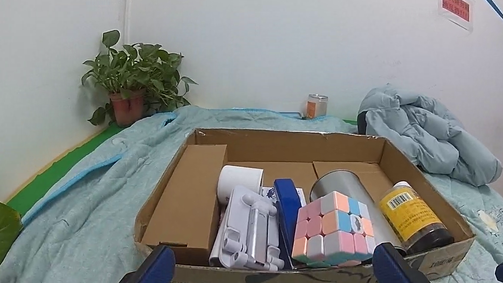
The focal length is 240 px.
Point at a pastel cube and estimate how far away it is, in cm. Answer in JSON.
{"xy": [338, 220], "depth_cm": 19.5}
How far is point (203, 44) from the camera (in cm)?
86.5
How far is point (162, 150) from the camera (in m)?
0.58
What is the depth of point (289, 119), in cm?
89.9
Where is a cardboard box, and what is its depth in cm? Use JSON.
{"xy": [303, 157], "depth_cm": 54.2}
